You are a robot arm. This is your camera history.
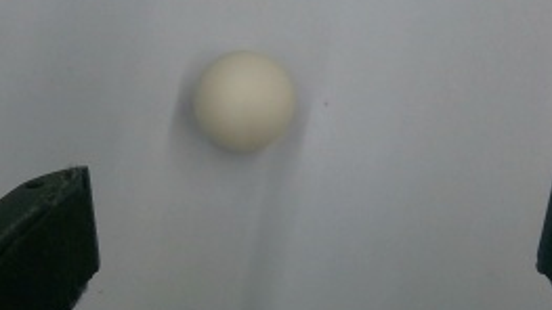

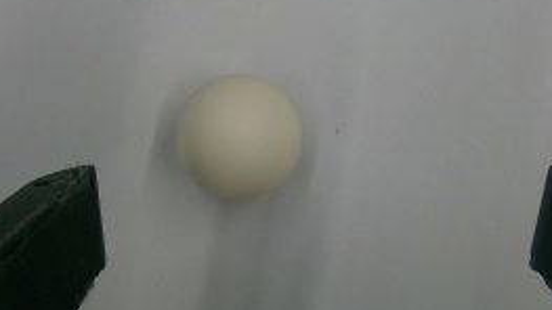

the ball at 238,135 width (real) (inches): 1.5
